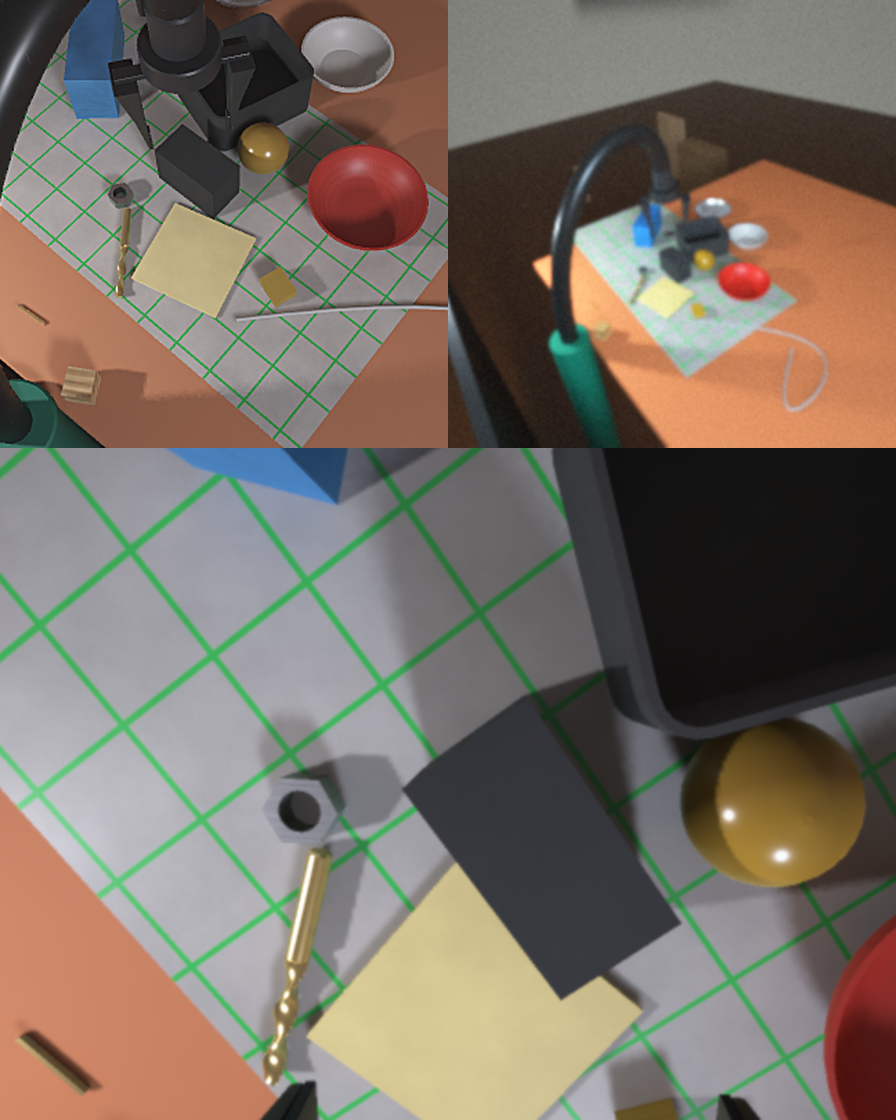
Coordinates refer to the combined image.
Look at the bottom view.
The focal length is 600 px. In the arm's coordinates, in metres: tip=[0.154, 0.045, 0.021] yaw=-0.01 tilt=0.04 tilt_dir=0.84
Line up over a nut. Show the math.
Nut: at (285, 812)
Where the gripper would land: (514, 931)
Gap right in the image ~ -0.092 m
Gap up in the image ~ 0.026 m
Image right, in the arm's axes = (cos(yaw), sin(yaw)) = (cos(-0.01), sin(-0.01)) = (1.000, -0.010)
Image up, in the arm's axes = (-sin(yaw), cos(yaw)) = (0.010, 1.000)
Move = gap right * image right + gap up * image up = -0.092 * (1.000, -0.010) + 0.026 * (0.010, 1.000) = (-0.092, 0.027) m
New position = tip + move = (0.154, 0.045) + (-0.092, 0.027) = (0.062, 0.072) m
Distance to move = sqrt((-0.092)**2 + 0.027**2) = 0.096 m
Lined up already (within 0.02 m)? 0.096 >= 0.02, so no
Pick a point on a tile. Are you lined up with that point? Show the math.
Tile: at (469, 1023)
Where the gripper would land: (514, 931)
Gap right in the image ~ -0.018 m
Gap up in the image ~ -0.068 m
Image right, in the arm's axes = (cos(yaw), sin(yaw)) = (cos(-0.01), sin(-0.01)) = (1.000, -0.010)
Image up, in the arm's axes = (-sin(yaw), cos(yaw)) = (0.010, 1.000)
Move = gap right * image right + gap up * image up = -0.018 * (1.000, -0.010) + (-0.068) * (0.010, 1.000) = (-0.019, -0.068) m
New position = tip + move = (0.154, 0.045) + (-0.019, -0.068) = (0.135, -0.023) m
Distance to move = sqrt((-0.019)**2 + (-0.068)**2) = 0.071 m
Lined up (within 0.02 m)? 0.071 >= 0.02, so no
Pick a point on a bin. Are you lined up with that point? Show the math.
Bin: at (825, 527)
Where the gripper would land: (514, 931)
Gap right in the image ~ 0.114 m
Gap up in the image ~ 0.138 m
Image right, in the arm's axes = (cos(yaw), sin(yaw)) = (cos(-0.01), sin(-0.01)) = (1.000, -0.010)
Image up, in the arm's axes = (-sin(yaw), cos(yaw)) = (0.010, 1.000)
Move = gap right * image right + gap up * image up = 0.114 * (1.000, -0.010) + 0.138 * (0.010, 1.000) = (0.115, 0.137) m
New position = tip + move = (0.154, 0.045) + (0.115, 0.137) = (0.269, 0.182) m
Distance to move = sqrt(0.115**2 + 0.137**2) = 0.179 m
Lined up (within 0.02 m)? 0.179 >= 0.02, so no
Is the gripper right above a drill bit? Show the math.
Drill bit: at (298, 955)
Where the gripper would land: (514, 931)
Gap right in the image ~ -0.089 m
Gap up in the image ~ -0.034 m
Image right, in the arm's axes = (cos(yaw), sin(yaw)) = (cos(-0.01), sin(-0.01)) = (1.000, -0.010)
Image up, in the arm's axes = (-sin(yaw), cos(yaw)) = (0.010, 1.000)
Move = gap right * image right + gap up * image up = -0.089 * (1.000, -0.010) + (-0.034) * (0.010, 1.000) = (-0.089, -0.033) m
New position = tip + move = (0.154, 0.045) + (-0.089, -0.033) = (0.065, 0.012) m
Distance to move = sqrt((-0.089)**2 + (-0.033)**2) = 0.095 m
Lined up (within 0.02 m)? 0.095 >= 0.02, so no
